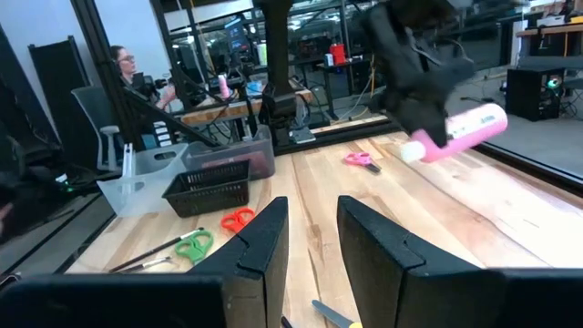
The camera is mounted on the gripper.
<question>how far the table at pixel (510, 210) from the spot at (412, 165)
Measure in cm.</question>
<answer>19.5 cm</answer>
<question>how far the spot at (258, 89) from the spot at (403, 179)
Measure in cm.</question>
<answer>136.0 cm</answer>
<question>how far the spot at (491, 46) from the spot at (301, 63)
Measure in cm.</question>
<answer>319.2 cm</answer>
